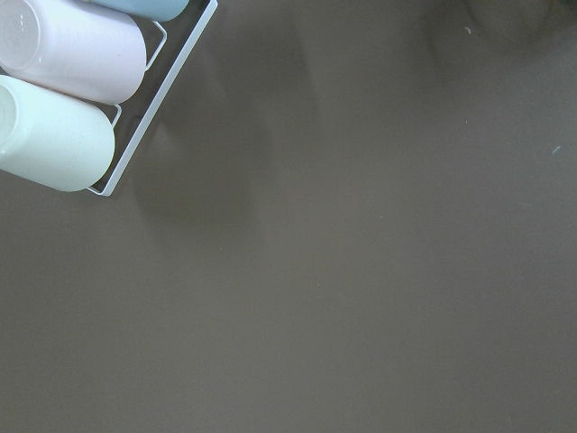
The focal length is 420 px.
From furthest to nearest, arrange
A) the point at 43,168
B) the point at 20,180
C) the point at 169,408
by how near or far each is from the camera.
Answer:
1. the point at 20,180
2. the point at 169,408
3. the point at 43,168

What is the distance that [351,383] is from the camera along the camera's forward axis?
0.38m

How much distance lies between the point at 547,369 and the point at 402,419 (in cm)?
13.3

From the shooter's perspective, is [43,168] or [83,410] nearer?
[43,168]

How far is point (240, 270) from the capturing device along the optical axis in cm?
39.9

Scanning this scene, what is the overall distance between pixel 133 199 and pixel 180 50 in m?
0.15

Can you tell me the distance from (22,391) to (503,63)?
0.56m

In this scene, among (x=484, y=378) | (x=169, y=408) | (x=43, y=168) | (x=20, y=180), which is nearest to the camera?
(x=43, y=168)

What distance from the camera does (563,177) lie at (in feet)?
1.22

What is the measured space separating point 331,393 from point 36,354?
0.29 metres

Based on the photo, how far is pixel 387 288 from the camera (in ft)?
1.25

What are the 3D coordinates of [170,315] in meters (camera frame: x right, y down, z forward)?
(-0.113, 0.092, 0.403)

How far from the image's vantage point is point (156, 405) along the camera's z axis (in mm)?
398

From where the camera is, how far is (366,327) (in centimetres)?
38.2

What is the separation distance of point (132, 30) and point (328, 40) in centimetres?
18.0

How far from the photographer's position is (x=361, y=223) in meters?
0.39

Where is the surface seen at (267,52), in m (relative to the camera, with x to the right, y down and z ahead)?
(-0.021, -0.162, 0.410)

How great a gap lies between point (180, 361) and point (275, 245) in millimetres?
142

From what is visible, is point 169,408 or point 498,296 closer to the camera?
point 498,296

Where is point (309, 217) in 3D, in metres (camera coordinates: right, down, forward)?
(0.020, -0.001, 0.395)

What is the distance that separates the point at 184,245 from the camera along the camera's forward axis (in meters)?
0.41

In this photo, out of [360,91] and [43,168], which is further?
[360,91]

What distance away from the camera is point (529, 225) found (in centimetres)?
37.3
